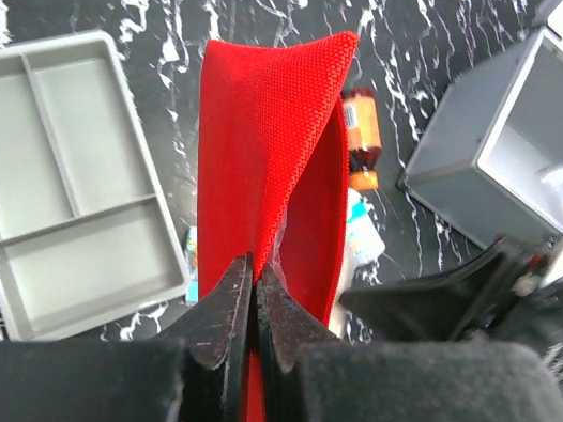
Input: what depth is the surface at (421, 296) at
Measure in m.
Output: 0.270
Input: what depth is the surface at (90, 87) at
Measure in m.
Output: 0.369
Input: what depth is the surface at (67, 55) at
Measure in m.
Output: 0.349
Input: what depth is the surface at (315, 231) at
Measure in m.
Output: 0.181
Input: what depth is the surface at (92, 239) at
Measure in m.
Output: 0.359
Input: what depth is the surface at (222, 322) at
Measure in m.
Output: 0.087
